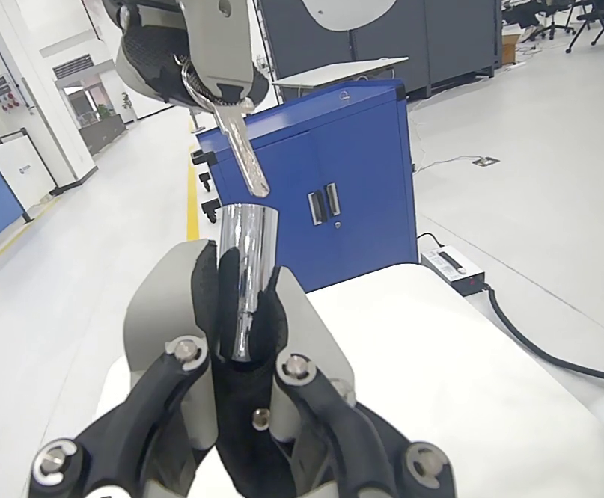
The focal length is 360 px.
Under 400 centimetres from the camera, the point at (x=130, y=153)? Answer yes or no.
no
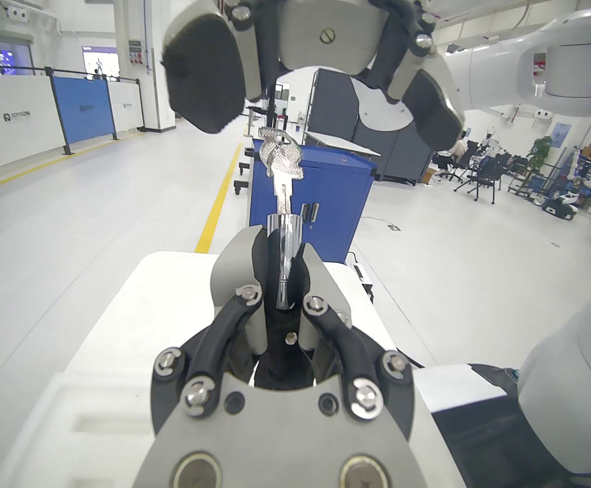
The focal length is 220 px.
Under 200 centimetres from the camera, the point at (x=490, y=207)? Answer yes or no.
no
